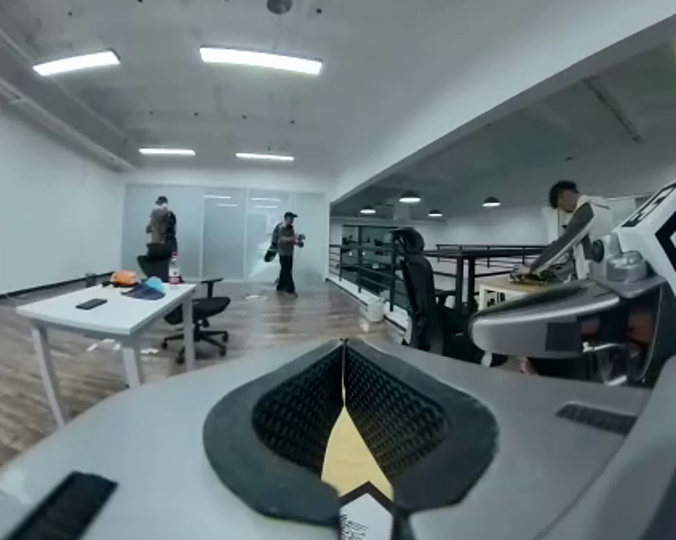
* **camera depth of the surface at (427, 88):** 2.1 meters
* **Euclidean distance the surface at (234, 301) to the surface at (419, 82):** 4.4 meters
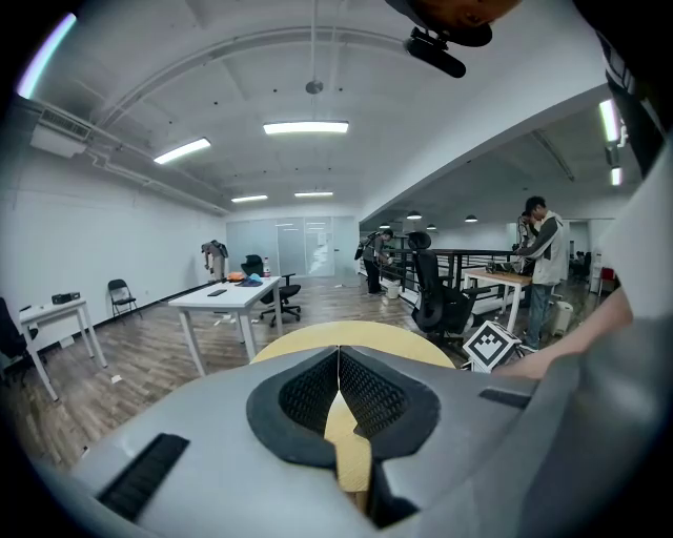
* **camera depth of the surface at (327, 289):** 4.2 meters
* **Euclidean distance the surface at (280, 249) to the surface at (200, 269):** 2.9 meters
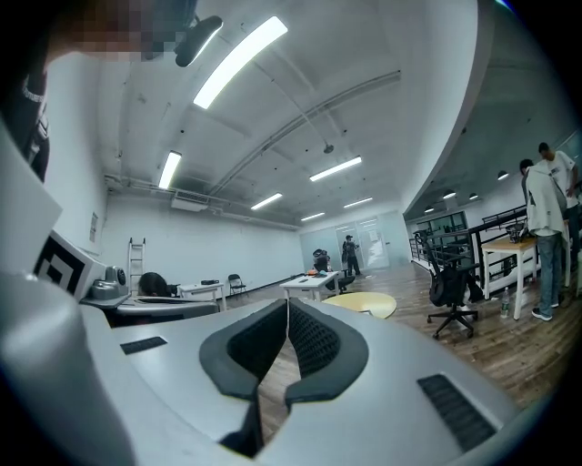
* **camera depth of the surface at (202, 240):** 4.0 meters
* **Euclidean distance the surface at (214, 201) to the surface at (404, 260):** 7.7 meters
